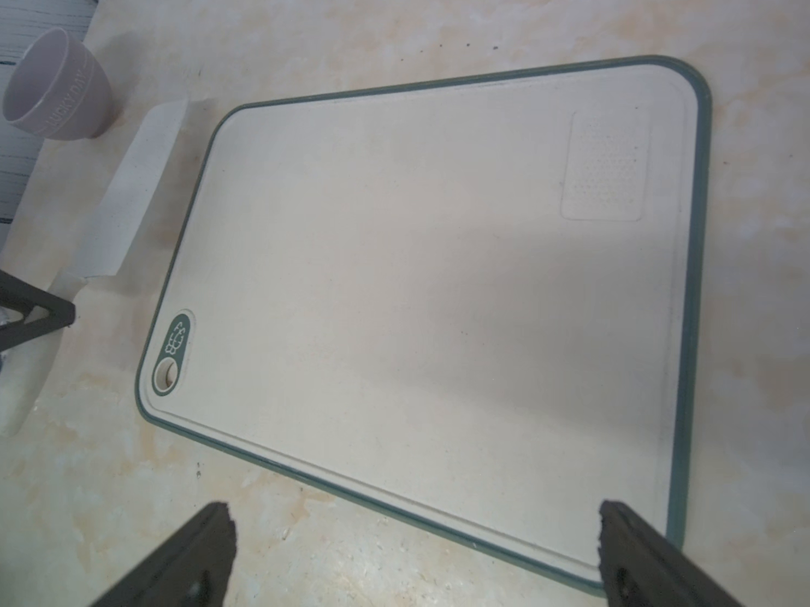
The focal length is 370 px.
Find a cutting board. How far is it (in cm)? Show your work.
Pixel: (427, 316)
Edge pixels: (406, 520), (435, 82)
Apparent span = √((435 − 406)² + (520 − 82)²) = 439 px
Actual span ≈ 28.6 cm
Distance = focal length × actual span / apparent span = 370 × 28.6 / 439 = 24.1 cm
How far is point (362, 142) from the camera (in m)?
0.30
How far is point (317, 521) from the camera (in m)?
0.24
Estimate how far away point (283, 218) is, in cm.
30.5
